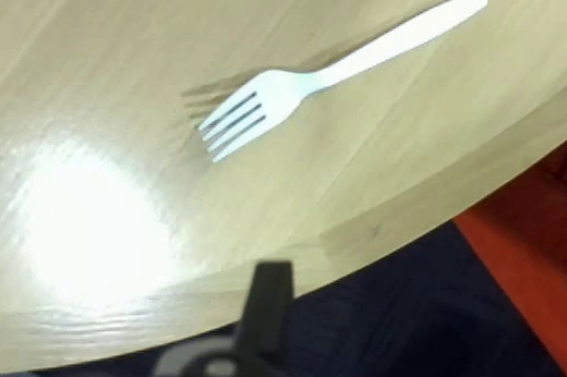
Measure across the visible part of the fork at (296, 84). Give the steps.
True size ≈ 12.8 cm
Edge pixels: (202, 138), (434, 6)
Size in pixels = √((434 − 202)² + (138 − 6)²) = 267 px
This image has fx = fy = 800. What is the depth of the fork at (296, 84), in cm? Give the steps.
Depth = focal length × true size / size in pixels = 800 × 12.8 / 267 = 38.4 cm
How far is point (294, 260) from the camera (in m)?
0.403
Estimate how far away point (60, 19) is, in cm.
31.9
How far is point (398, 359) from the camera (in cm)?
120.7
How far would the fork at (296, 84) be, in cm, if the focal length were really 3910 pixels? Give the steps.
Depth = focal length × true size / size in pixels = 3910 × 12.8 / 267 = 187.4 cm
